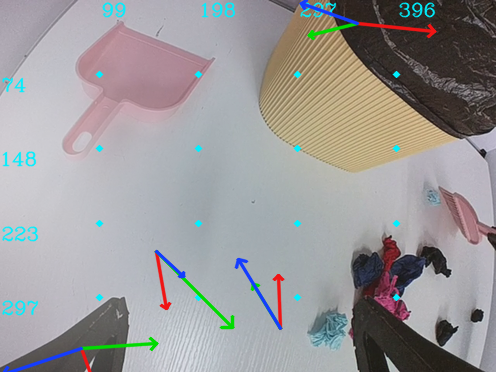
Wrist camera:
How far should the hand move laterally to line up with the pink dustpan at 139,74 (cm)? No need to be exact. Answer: 12 cm to the left
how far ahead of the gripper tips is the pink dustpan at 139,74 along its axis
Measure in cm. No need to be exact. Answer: 25 cm
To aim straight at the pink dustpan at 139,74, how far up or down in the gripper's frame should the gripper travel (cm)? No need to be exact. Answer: 8 cm up
